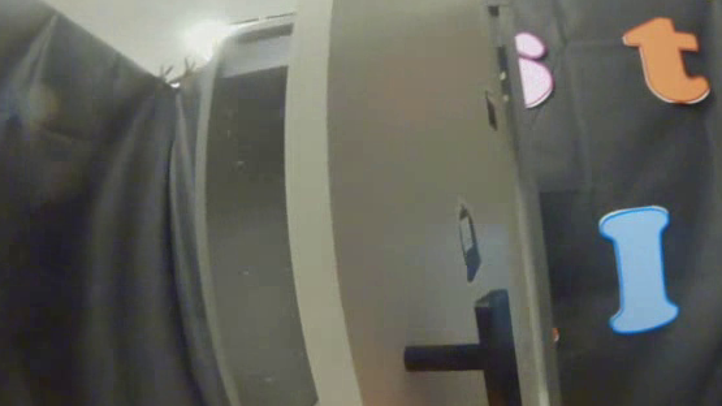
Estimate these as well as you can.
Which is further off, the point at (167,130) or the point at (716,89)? The point at (167,130)
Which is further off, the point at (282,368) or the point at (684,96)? The point at (684,96)
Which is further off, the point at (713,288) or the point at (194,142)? The point at (194,142)
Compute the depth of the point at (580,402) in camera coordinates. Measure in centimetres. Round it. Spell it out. Eighty centimetres
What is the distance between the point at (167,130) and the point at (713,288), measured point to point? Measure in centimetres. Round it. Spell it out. One hundred sixty-seven centimetres
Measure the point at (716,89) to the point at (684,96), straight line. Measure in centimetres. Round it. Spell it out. Ten centimetres
